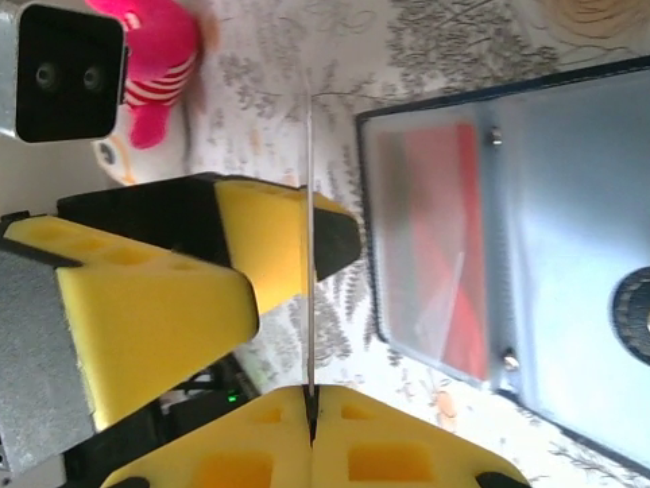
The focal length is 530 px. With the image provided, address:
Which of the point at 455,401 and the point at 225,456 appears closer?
the point at 225,456

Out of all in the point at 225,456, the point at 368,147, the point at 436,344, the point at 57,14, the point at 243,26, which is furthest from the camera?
the point at 243,26

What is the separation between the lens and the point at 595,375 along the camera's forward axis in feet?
0.495

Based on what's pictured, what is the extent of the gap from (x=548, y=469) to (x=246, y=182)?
0.145m

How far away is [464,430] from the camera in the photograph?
0.212 meters

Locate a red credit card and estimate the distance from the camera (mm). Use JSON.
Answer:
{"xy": [442, 240], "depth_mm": 187}

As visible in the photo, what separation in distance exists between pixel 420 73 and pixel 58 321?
15.0 cm

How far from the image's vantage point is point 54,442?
11.4 centimetres

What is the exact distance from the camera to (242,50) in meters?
0.345

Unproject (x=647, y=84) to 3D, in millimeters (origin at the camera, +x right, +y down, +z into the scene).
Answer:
(77, -38, 125)

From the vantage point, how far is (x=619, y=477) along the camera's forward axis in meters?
0.154

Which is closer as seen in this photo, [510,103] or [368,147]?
[510,103]

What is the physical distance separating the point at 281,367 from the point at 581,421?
0.251 meters

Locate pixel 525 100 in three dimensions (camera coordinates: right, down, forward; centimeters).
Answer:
(5.9, -4.2, 15.5)

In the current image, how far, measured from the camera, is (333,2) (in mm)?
237

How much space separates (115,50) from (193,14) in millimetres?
283

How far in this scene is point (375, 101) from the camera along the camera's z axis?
0.734ft

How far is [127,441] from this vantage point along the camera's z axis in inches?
15.21

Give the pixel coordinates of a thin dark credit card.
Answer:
[310,227]
